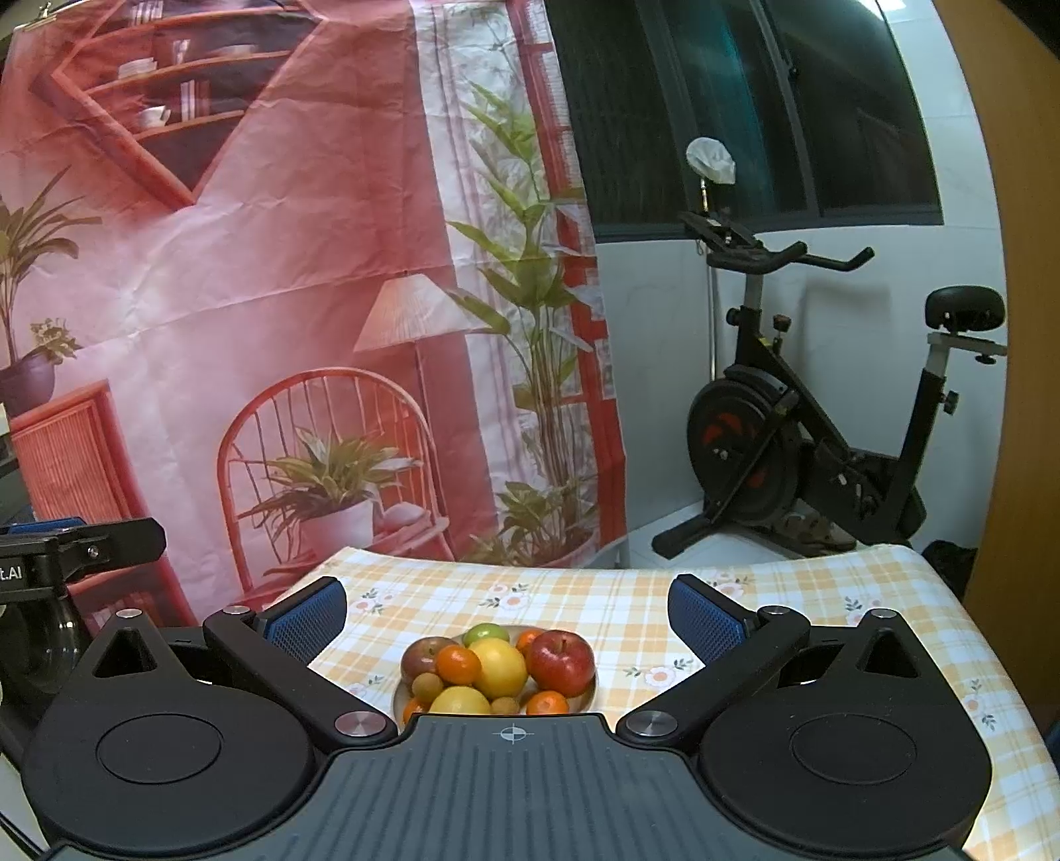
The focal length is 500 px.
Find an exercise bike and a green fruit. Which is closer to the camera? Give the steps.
Exercise bike: at (829, 424), depth ~ 107.0 cm
Green fruit: at (485, 634), depth ~ 48.1 cm
Comparison: 48.1 < 107.0
Closer to the camera: green fruit
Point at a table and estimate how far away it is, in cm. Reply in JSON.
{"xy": [829, 597], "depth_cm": 46.7}
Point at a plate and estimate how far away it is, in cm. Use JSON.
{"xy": [591, 693], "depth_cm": 40.5}
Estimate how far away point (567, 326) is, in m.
1.06
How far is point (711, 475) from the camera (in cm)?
152.9
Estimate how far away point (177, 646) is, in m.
0.07
